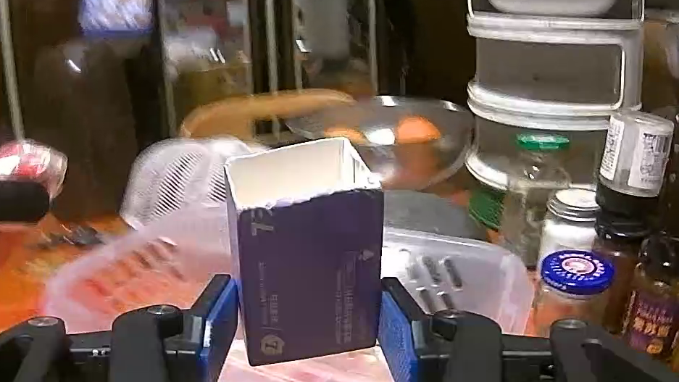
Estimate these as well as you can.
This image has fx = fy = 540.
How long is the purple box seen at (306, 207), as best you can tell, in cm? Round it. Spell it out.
five centimetres
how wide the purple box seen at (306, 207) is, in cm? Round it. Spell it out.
three centimetres
